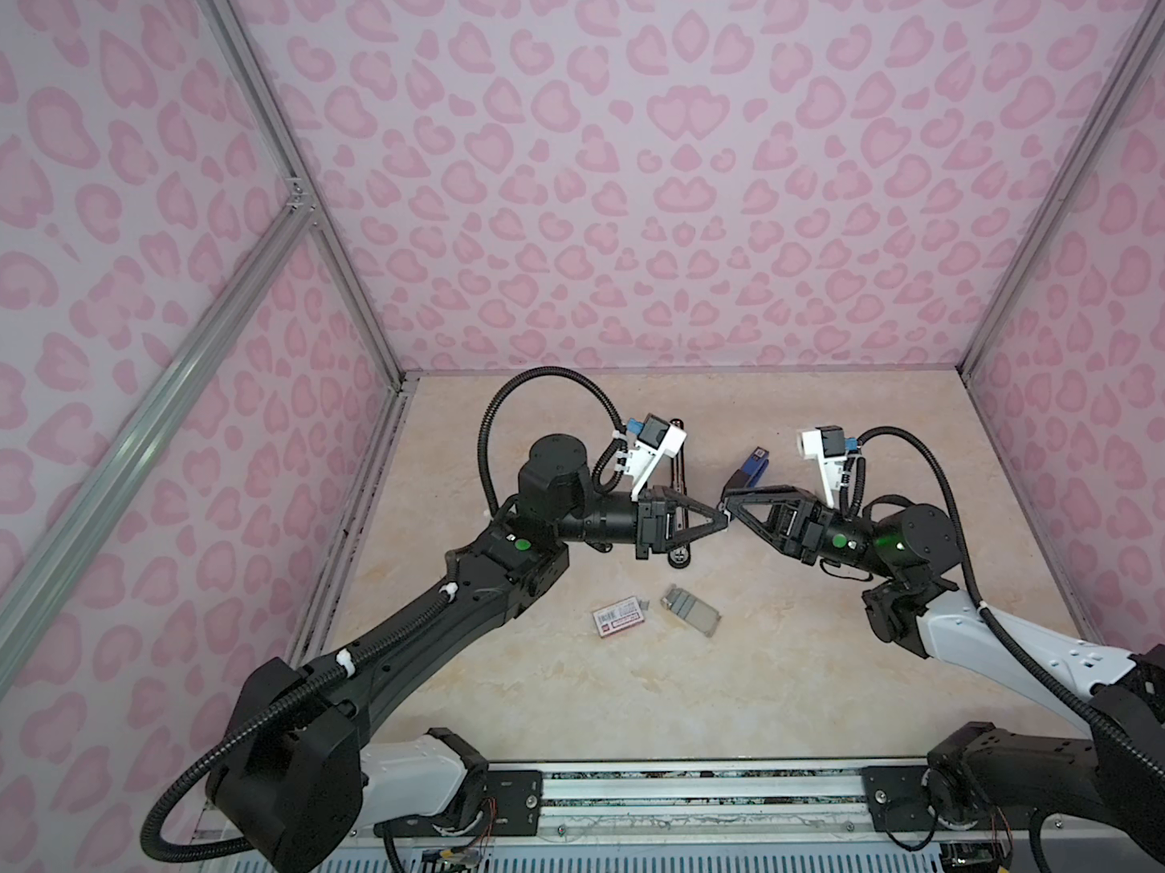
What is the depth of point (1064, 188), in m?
0.943
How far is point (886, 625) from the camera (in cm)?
63.4
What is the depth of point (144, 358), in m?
0.671
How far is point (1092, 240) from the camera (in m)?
0.940
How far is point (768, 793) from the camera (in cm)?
76.0
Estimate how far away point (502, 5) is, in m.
0.782
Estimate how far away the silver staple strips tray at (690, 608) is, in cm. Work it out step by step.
Real size ~ 9.4 cm
Edge pixels: (663, 591), (716, 626)
Size in the image = sqrt((716 - 663)**2 + (626 - 591)**2) = 64 px
Focal length ~ 600 px
Depth = focal length * real size / size in the image = 600 * 9.4 / 64 = 88.1 cm
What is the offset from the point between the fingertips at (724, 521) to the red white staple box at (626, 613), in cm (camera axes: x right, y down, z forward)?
-11.7, 17.4, 23.0
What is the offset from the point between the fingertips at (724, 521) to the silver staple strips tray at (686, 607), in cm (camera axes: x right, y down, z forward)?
-2.8, 17.1, 24.9
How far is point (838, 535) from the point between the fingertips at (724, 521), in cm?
12.3
